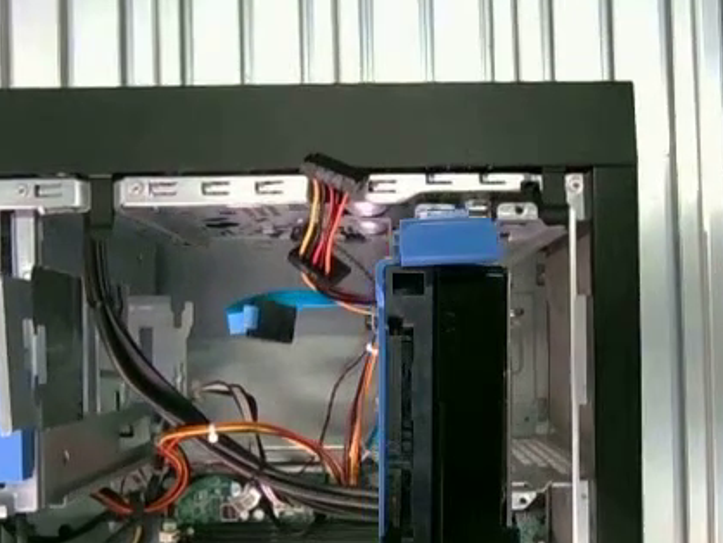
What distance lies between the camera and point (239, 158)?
284 millimetres

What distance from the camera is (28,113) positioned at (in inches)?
11.44

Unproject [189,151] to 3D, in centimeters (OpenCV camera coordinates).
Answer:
(-6.9, -4.8, 28.6)

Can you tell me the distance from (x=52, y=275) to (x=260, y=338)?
0.125m

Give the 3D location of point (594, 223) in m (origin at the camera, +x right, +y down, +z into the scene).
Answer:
(0.094, -0.019, 0.274)

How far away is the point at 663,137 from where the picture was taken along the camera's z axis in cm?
45.2

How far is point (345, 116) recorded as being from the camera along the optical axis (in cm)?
28.3

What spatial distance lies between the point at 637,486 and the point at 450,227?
0.188 metres

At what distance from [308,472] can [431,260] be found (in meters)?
0.329

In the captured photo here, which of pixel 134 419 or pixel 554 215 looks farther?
pixel 134 419

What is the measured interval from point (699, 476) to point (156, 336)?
13.97 inches

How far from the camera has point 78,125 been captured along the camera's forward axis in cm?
28.9

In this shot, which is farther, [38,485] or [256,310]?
[38,485]

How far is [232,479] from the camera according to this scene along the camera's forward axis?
42.0 centimetres

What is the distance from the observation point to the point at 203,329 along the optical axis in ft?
1.486

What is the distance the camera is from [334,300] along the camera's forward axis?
1.055 ft
